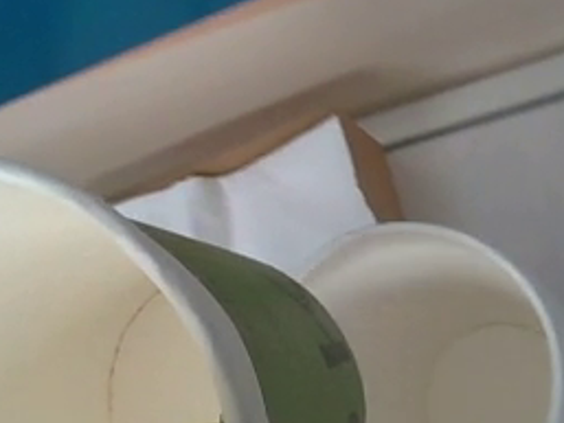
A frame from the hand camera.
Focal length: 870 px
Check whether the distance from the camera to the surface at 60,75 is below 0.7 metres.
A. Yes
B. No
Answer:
A
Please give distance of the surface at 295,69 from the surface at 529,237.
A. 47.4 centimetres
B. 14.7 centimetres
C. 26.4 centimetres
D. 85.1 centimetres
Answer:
B
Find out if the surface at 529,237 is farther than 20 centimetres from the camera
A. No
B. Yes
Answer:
B
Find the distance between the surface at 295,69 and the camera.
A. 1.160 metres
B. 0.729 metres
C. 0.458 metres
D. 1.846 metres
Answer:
C
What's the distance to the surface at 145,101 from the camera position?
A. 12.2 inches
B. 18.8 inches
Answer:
B
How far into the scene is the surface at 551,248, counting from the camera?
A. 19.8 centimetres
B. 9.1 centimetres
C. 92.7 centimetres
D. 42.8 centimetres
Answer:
D
